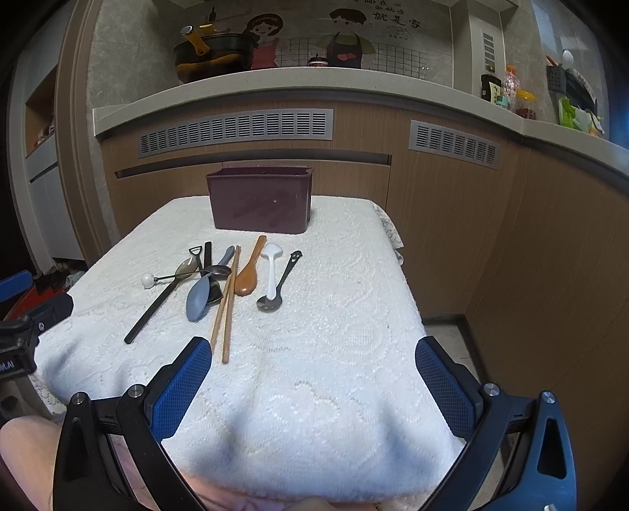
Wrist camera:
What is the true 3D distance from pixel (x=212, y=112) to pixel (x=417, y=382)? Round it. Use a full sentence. A string stretched from pixel (x=212, y=112) to pixel (x=417, y=382) would measure 69 centimeters.
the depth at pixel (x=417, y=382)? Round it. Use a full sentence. The camera sees pixel (x=417, y=382) at a depth of 19 centimeters.
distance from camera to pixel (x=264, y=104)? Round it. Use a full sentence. From where the picture was taken, pixel (x=264, y=104) is about 49 centimeters away.
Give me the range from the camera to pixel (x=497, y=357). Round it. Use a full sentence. The distance between the lens and pixel (x=497, y=357) is 58 centimeters.
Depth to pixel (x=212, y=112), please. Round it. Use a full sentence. Measured from the camera, pixel (x=212, y=112) is 50 centimeters away.
